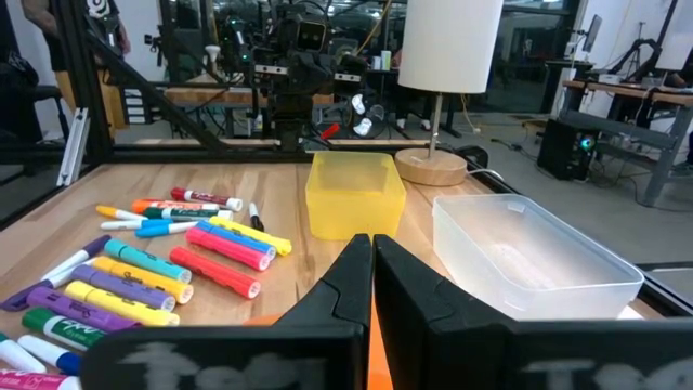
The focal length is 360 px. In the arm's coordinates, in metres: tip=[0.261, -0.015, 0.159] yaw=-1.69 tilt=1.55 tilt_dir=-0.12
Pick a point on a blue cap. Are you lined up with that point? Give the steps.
Blue cap: pixel (68, 363)
Spot straight below the gripper: below the picture
Offset right in the picture ≈ -0.212 m
Offset up in the picture ≈ 0.100 m
Picture right, in the arm's axes = (cos(yaw), sin(yaw)) = (cos(-1.69), sin(-1.69)) = (-0.119, -0.993)
Picture up, in the arm's axes = (-sin(yaw), cos(yaw)) = (0.993, -0.119)
Move = offset right * picture right + offset up * picture up = -0.212 * (-0.119, -0.993) + 0.100 * (0.993, -0.119) = (0.125, 0.199) m
Target = tip + move = (0.261, -0.015) + (0.125, 0.199) = (0.386, 0.184) m
Distance to move = sqrt(0.125^2 + 0.199^2) = 0.235 m
Lined up (within 0.02 m)? 0.235 >= 0.02, so no
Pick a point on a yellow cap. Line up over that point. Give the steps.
Yellow cap: pixel (78, 290)
Spot straight below the gripper: below the picture
Offset right in the picture ≈ -0.253 m
Offset up in the picture ≈ 0.173 m
Picture right, in the arm's axes = (cos(yaw), sin(yaw)) = (cos(-1.69), sin(-1.69)) = (-0.119, -0.993)
Picture up, in the arm's axes = (-sin(yaw), cos(yaw)) = (0.993, -0.119)
Move = offset right * picture right + offset up * picture up = -0.253 * (-0.119, -0.993) + 0.173 * (0.993, -0.119) = (0.202, 0.231) m
Target = tip + move = (0.261, -0.015) + (0.202, 0.231) = (0.463, 0.216) m
Distance to move = sqrt(0.202^2 + 0.231^2) = 0.307 m
Already lined up (within 0.02 m)? 0.307 >= 0.02, so no
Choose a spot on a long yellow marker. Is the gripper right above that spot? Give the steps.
Long yellow marker: pixel (283, 244)
Spot straight below the gripper: below the picture
Offset right in the picture ≈ -0.081 m
Offset up in the picture ≈ 0.271 m
Picture right, in the arm's axes = (cos(yaw), sin(yaw)) = (cos(-1.69), sin(-1.69)) = (-0.119, -0.993)
Picture up, in the arm's axes = (-sin(yaw), cos(yaw)) = (0.993, -0.119)
Move = offset right * picture right + offset up * picture up = -0.081 * (-0.119, -0.993) + 0.271 * (0.993, -0.119) = (0.279, 0.048) m
Target = tip + move = (0.261, -0.015) + (0.279, 0.048) = (0.540, 0.033) m
Distance to move = sqrt(0.279^2 + 0.048^2) = 0.283 m
Lined up (within 0.02 m)? 0.283 >= 0.02, so no
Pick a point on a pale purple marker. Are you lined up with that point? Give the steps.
Pale purple marker: pixel (123, 287)
Spot straight below the gripper: below the picture
Offset right in the picture ≈ -0.217 m
Offset up in the picture ≈ 0.180 m
Picture right, in the arm's axes = (cos(yaw), sin(yaw)) = (cos(-1.69), sin(-1.69)) = (-0.119, -0.993)
Picture up, in the arm's axes = (-sin(yaw), cos(yaw)) = (0.993, -0.119)
Move = offset right * picture right + offset up * picture up = -0.217 * (-0.119, -0.993) + 0.180 * (0.993, -0.119) = (0.205, 0.194) m
Target = tip + move = (0.261, -0.015) + (0.205, 0.194) = (0.466, 0.179) m
Distance to move = sqrt(0.205^2 + 0.194^2) = 0.282 m
Lined up (within 0.02 m)? 0.282 >= 0.02, so no
